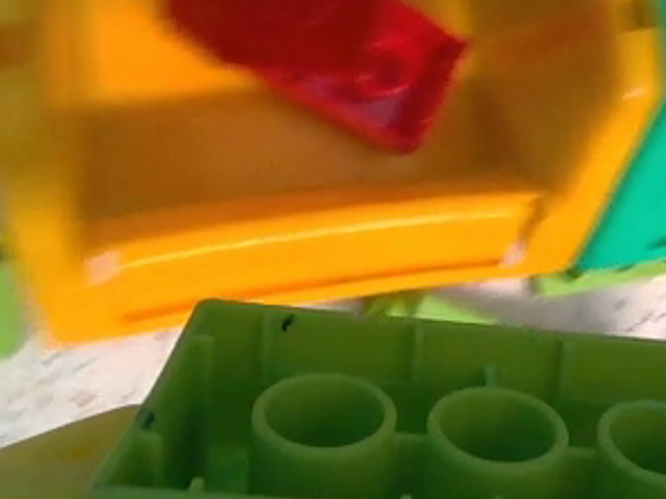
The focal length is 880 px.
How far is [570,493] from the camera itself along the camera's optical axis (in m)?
0.077

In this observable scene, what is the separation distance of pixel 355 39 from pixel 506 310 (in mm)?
104

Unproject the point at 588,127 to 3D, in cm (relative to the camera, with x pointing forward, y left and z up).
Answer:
(17.9, -5.4, 2.5)

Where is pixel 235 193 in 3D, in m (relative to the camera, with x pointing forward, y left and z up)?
(0.225, 0.023, 0.014)

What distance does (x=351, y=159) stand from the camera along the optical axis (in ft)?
0.754

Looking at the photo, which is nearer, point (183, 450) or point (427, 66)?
point (183, 450)

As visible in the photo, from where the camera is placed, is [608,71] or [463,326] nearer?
[463,326]

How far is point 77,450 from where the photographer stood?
8.7 cm

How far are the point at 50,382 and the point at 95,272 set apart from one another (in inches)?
2.41

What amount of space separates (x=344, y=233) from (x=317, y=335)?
98 mm

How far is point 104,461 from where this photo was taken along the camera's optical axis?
0.260 ft

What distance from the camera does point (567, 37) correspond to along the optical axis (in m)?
0.183

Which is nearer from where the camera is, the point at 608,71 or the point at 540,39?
the point at 608,71

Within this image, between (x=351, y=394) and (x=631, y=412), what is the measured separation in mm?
26

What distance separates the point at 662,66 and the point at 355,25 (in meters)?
0.061

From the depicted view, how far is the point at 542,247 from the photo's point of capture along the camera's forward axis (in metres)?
0.202

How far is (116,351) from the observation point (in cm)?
22.6

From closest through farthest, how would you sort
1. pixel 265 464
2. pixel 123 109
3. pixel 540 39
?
pixel 265 464
pixel 540 39
pixel 123 109

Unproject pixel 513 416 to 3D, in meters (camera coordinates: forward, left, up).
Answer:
(0.082, -0.017, -0.015)

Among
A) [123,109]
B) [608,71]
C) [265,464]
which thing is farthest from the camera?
[123,109]

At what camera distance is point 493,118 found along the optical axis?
23.0cm

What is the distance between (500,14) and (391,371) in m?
0.148

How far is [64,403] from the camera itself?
0.739 feet
